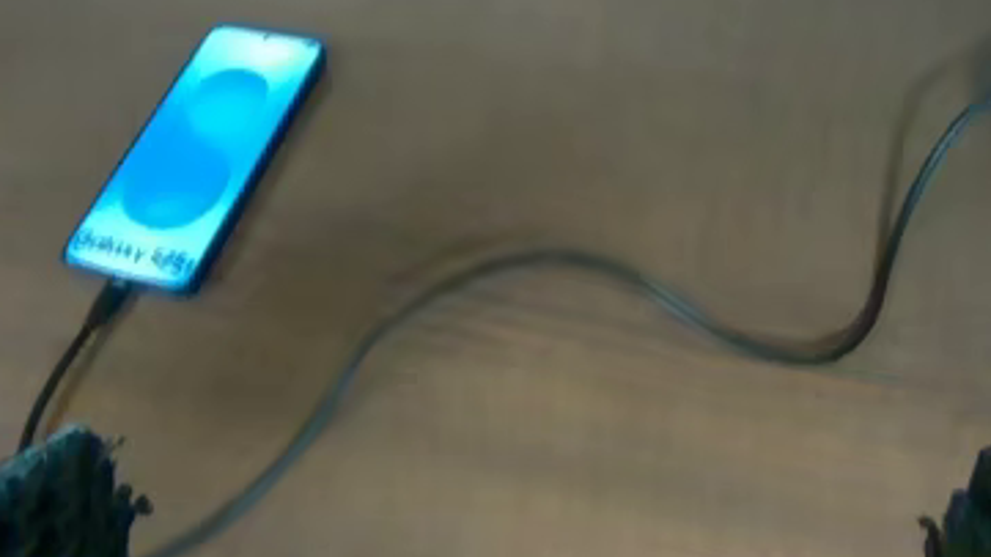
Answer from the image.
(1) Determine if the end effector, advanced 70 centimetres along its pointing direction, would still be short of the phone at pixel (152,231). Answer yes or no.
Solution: no
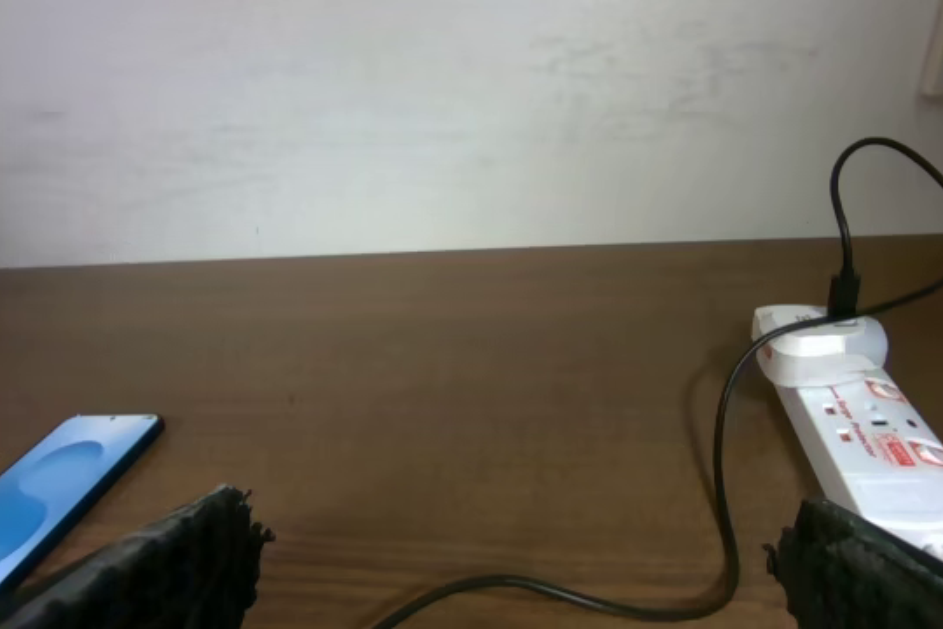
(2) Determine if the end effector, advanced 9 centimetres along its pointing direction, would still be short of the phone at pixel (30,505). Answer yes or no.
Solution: yes
